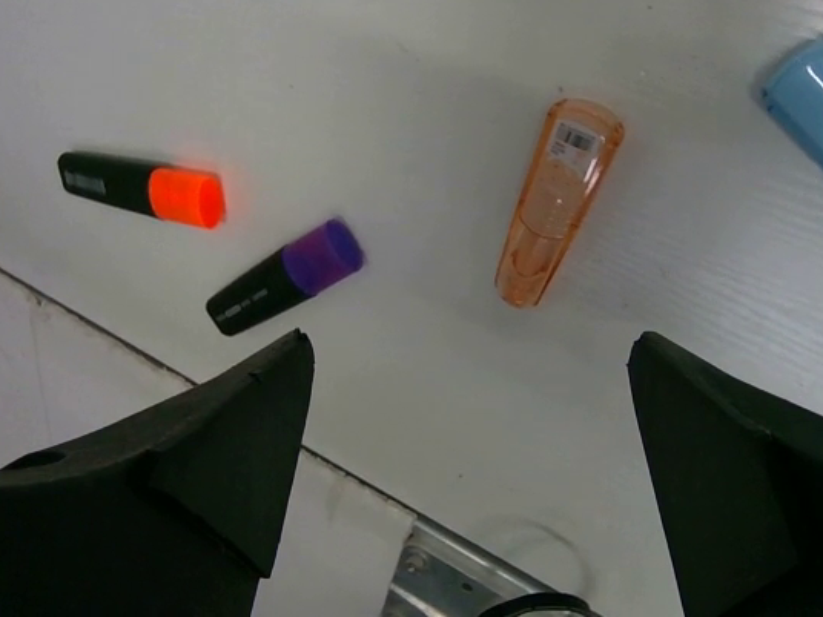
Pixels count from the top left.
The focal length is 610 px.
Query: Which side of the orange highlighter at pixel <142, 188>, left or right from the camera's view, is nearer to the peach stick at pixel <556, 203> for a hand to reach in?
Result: Right
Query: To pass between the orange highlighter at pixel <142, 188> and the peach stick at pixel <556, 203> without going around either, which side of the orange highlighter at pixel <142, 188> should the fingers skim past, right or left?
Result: Right
